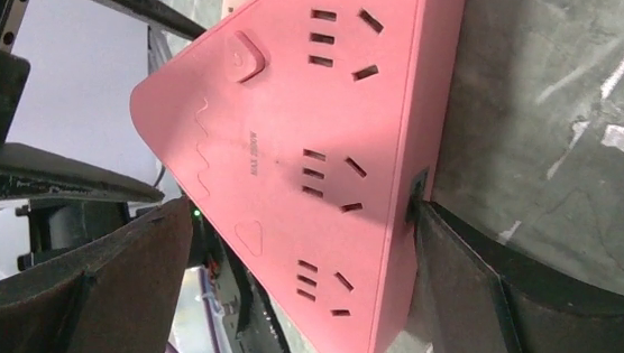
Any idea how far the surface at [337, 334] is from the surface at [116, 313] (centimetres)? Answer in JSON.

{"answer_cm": 9.0}

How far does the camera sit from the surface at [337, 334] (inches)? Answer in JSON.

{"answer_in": 6.7}

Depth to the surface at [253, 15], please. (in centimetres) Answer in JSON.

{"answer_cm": 14.1}

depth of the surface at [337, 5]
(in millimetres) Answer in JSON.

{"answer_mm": 124}

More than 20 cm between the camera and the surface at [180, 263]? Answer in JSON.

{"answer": false}

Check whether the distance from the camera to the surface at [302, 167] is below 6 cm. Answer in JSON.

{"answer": false}

